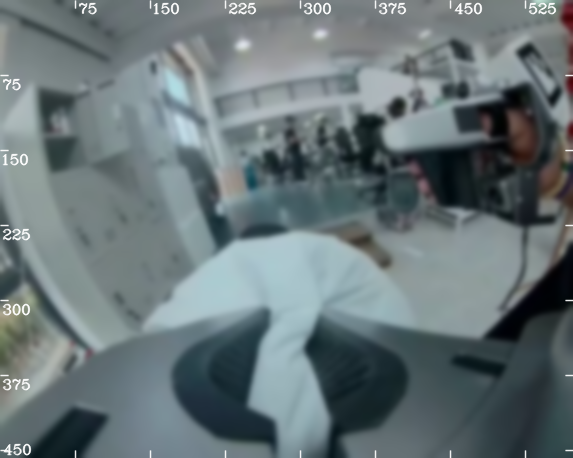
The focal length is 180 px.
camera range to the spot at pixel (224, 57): 4.42m.
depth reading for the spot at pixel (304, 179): 5.10m.
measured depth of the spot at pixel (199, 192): 2.61m.
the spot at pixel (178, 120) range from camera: 3.44m.
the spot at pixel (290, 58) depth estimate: 4.73m.
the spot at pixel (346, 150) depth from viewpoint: 4.29m.
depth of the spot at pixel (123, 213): 0.88m.
